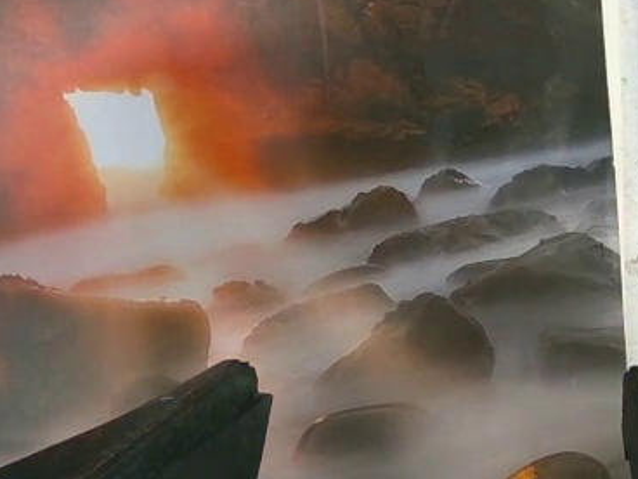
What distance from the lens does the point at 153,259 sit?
225 millimetres

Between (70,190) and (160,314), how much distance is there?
0.137 ft

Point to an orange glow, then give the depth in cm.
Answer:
(195,129), 22.1 cm

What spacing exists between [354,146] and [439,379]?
0.268 ft

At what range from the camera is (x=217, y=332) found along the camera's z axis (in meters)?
0.232

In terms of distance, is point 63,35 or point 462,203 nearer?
point 63,35

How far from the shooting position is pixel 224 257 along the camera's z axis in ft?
0.750

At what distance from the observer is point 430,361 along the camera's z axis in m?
0.246

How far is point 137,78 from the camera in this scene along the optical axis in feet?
0.711

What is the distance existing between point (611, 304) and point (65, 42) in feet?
0.617

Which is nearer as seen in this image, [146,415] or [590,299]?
[146,415]

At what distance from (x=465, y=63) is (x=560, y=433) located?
135mm

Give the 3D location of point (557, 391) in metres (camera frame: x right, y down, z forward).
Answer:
(0.085, 0.054, 0.257)

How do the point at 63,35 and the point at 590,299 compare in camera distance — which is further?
the point at 590,299

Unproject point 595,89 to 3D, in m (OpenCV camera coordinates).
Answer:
(0.091, -0.050, 0.240)

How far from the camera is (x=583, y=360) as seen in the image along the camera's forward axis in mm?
256

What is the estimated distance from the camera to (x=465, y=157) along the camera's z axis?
0.773ft

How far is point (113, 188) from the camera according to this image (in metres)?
0.220
